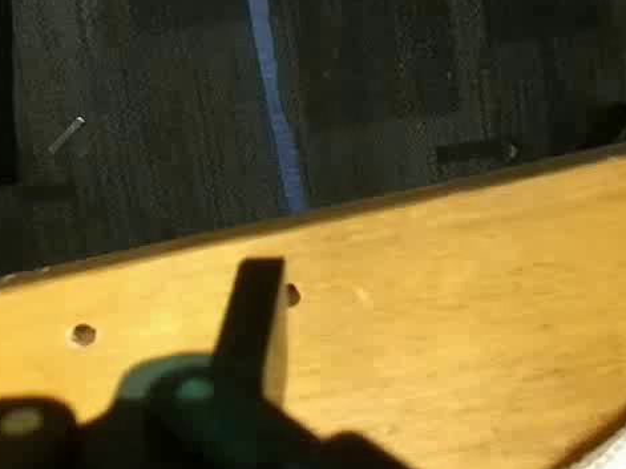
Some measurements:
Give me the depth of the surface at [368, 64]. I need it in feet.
4.3 feet.

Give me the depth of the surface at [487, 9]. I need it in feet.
4.2 feet.

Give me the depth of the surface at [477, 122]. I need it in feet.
4.4 feet.

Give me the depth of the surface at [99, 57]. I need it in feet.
4.4 feet.

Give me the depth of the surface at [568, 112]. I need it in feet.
4.4 feet.

